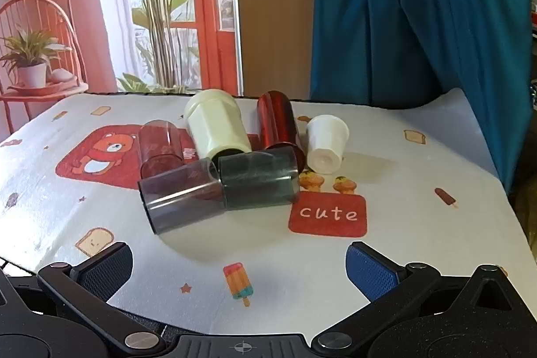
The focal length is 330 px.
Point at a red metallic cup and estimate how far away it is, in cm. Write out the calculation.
Position in the image: (277, 130)
Edges: (260, 138), (297, 128)
Size in the image = sqrt((297 - 260)**2 + (138 - 128)**2) = 38 px
Actual size ~ 5.4 cm
Depth = focal length * actual size / size in the image = 330 * 5.4 / 38 = 46.9 cm
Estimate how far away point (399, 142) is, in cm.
50.7
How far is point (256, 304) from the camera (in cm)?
29.2
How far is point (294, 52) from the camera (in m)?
0.693
